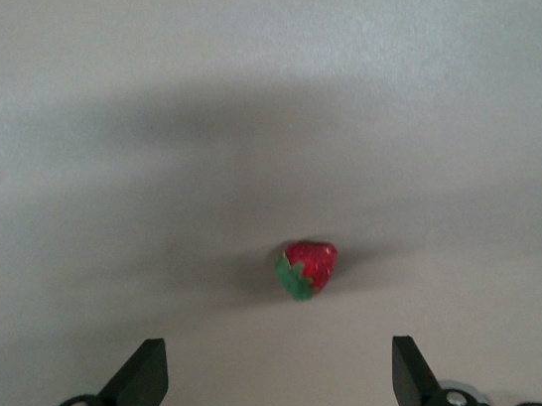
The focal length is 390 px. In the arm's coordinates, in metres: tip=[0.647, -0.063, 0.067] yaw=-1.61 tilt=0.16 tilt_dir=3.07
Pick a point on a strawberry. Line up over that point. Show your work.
Strawberry: pixel (306, 262)
Going straight down, the gripper lands at: (285, 284)
Offset right in the image ≈ 0.013 m
Offset up in the image ≈ 0.012 m
Image right, in the arm's axes = (cos(yaw), sin(yaw)) = (cos(-1.61), sin(-1.61)) = (-0.039, -0.999)
Image up, in the arm's axes = (-sin(yaw), cos(yaw)) = (0.999, -0.039)
Move = offset right × image right + offset up × image up = 0.013 × (-0.039, -0.999) + 0.012 × (0.999, -0.039) = (0.011, -0.013) m
New position = tip + move = (0.647, -0.063) + (0.011, -0.013) = (0.658, -0.076) m
Distance to move = √(0.011² + (-0.013)²) = 0.017 m
Lined up before the move (within 0.02 m)? 0.017 < 0.02, so yes
